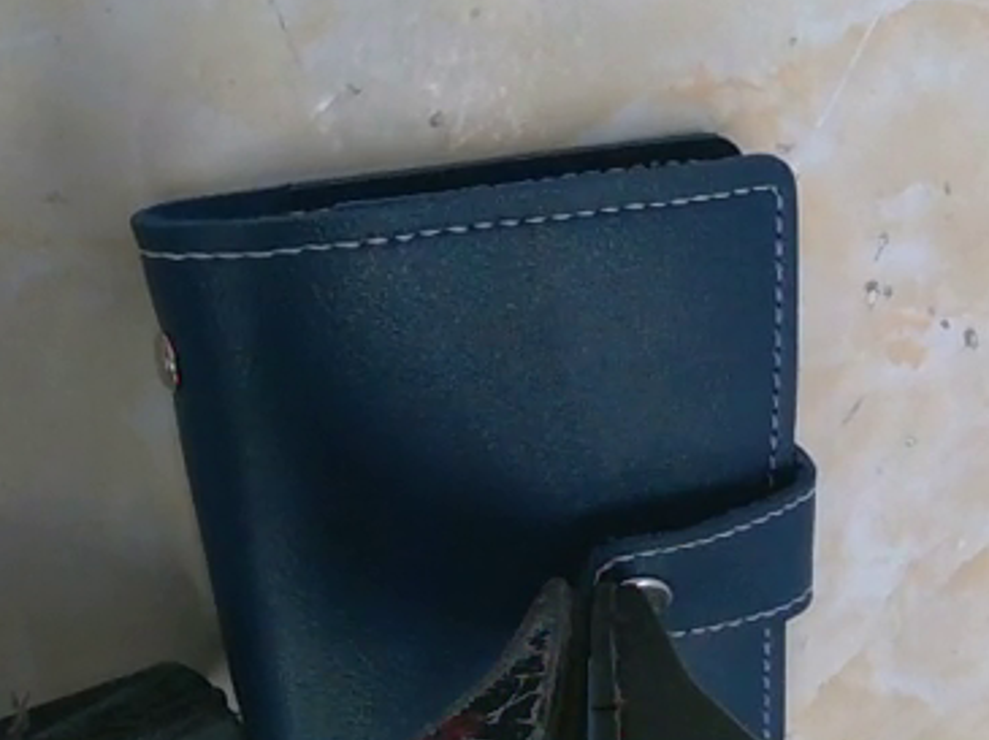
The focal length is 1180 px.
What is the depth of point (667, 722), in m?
0.10
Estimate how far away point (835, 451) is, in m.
0.18
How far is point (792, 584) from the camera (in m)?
0.17
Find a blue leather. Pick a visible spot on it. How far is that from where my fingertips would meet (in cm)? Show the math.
Where the fingertips would meet: at (595, 603), depth ≈ 14.9 cm
Blue leather: at (486, 340), depth ≈ 14.0 cm
Ahead = object depth - fingertip depth = 14.0 - 14.9 = -0.9 cm
Right of the fingertips ≈ -1.3 cm
Down from the fingertips ≈ -3.3 cm
Distance = √(ahead² + right² + down²) = √((-0.9)² + (-1.3)² + (-3.3)²) = 3.7 cm
